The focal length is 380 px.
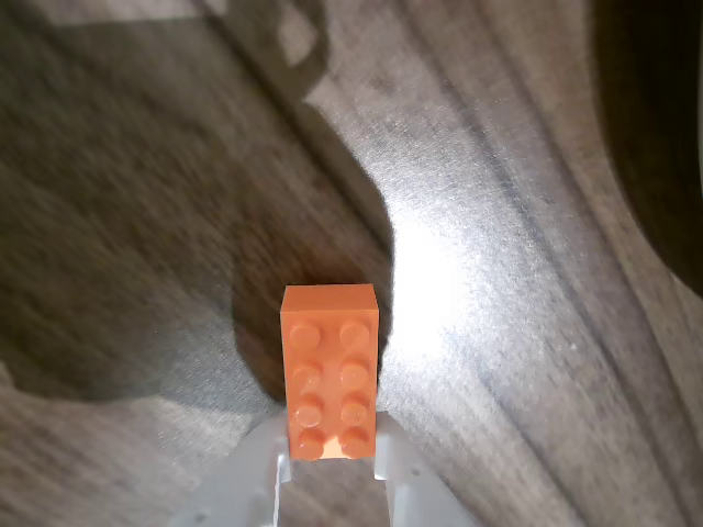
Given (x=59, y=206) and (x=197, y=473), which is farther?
(x=197, y=473)

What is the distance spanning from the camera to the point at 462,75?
79mm

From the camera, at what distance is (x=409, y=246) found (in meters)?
0.089

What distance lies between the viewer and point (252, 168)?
0.079m

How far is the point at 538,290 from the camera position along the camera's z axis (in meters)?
0.098

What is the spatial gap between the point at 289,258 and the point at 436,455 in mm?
74

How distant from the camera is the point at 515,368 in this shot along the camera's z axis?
10.5 centimetres

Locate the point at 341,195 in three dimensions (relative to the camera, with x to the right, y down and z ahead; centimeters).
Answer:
(0.4, -2.0, 8.3)

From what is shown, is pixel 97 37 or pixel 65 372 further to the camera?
pixel 65 372

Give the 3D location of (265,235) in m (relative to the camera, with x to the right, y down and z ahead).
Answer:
(-0.012, -0.012, 0.084)

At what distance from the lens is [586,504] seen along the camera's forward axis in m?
0.129

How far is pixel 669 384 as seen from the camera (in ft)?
0.379

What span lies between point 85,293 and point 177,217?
0.026 meters

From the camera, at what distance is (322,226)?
85 mm

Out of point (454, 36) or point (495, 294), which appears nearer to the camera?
point (454, 36)

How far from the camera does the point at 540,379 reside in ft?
0.354

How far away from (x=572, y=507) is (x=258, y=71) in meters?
0.160

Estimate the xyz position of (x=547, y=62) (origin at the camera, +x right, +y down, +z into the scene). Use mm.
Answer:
(47, -47, 80)

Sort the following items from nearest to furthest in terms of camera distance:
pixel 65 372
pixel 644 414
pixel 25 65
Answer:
pixel 25 65 < pixel 65 372 < pixel 644 414

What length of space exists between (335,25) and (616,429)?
13.8 centimetres

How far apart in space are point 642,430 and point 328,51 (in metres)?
0.144

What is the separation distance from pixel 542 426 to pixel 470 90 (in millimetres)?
96

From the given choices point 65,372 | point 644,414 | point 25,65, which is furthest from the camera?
point 644,414
